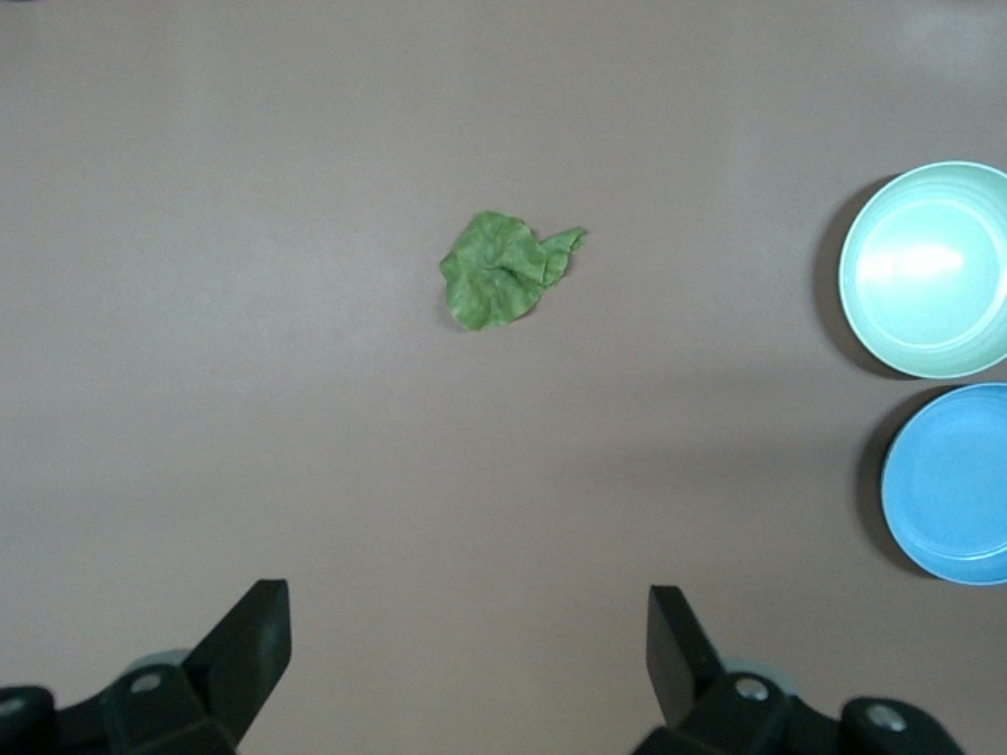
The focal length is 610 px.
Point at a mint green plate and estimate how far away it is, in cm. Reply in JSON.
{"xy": [924, 250], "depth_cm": 57.0}
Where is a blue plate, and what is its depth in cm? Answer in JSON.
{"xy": [946, 464], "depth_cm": 58.6}
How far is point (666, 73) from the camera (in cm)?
56.5
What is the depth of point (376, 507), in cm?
60.2
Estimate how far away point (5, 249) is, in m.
0.585
